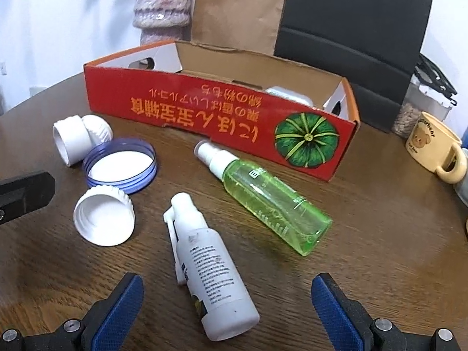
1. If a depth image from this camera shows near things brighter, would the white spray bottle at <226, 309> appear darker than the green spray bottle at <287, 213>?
No
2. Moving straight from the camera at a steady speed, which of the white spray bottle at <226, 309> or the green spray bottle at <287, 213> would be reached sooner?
The white spray bottle
